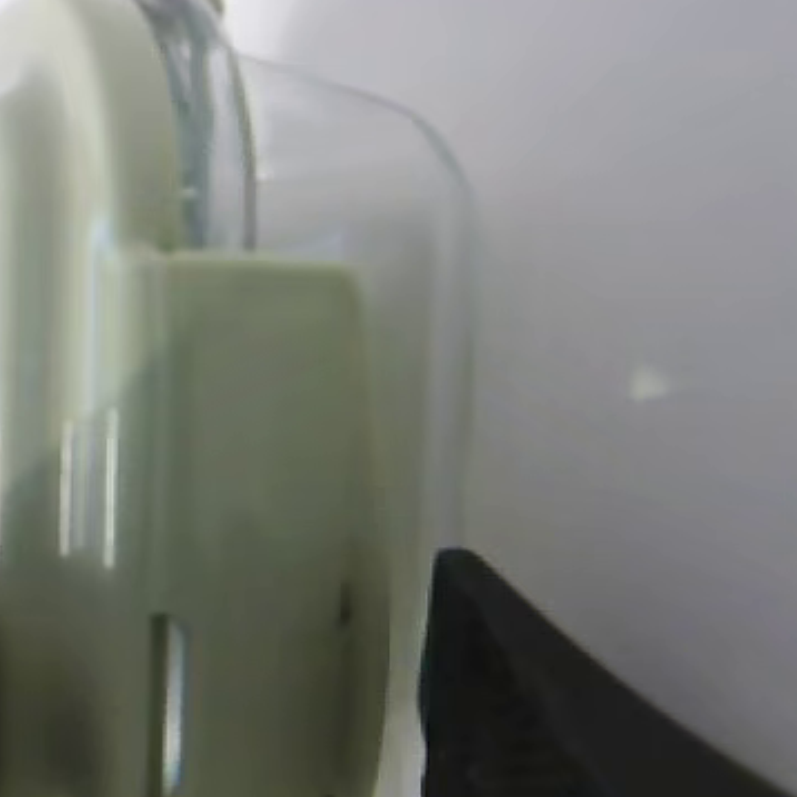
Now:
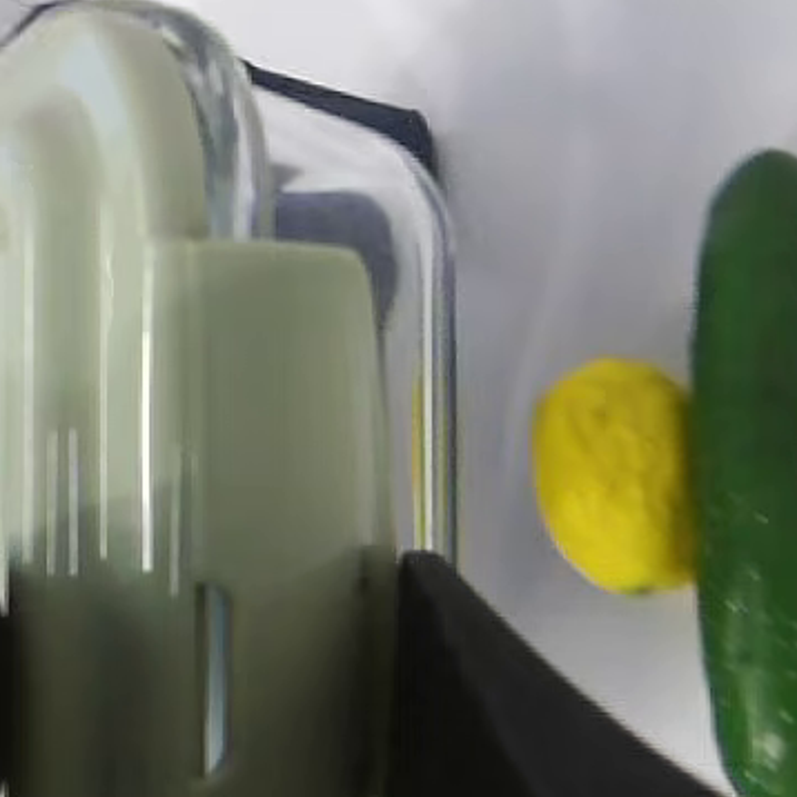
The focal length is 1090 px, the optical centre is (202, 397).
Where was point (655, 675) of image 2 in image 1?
hidden
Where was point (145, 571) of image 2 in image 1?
moved
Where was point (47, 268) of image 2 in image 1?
moved
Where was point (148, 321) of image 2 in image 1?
moved
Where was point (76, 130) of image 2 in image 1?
moved
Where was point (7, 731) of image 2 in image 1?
on the gripper
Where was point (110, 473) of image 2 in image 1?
moved
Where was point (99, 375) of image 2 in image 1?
moved
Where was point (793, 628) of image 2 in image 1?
out of view
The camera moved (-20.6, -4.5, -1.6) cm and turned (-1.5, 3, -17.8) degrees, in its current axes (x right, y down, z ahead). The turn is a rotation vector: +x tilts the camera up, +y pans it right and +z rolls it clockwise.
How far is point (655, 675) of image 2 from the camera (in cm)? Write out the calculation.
Same point in image 1: hidden, so can't triangulate
Depth ~ 31.5 cm
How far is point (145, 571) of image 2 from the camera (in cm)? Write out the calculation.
Same point in image 1: it moved, so can't triangulate
Depth ~ 10.0 cm
